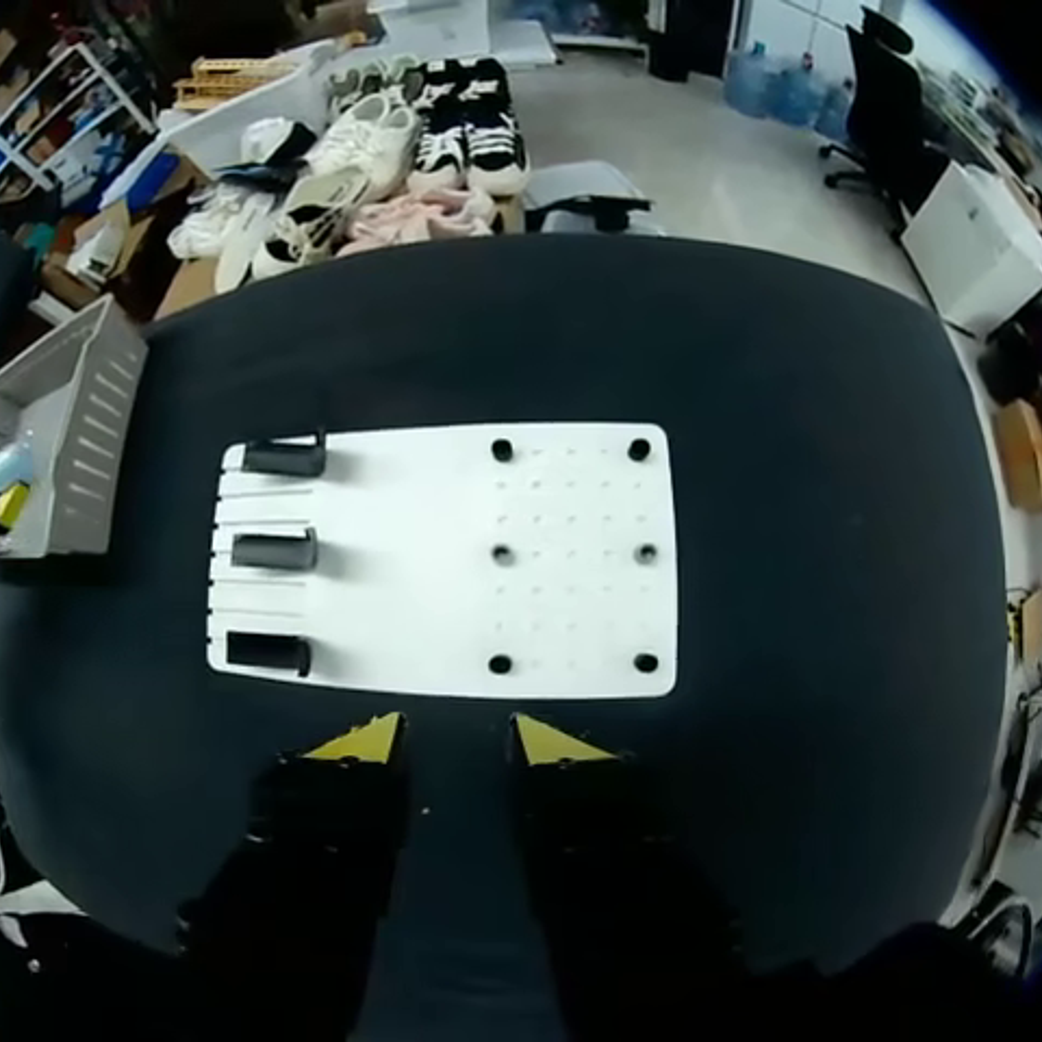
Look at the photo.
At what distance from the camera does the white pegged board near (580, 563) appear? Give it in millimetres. 248
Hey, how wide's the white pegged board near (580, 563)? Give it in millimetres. 158
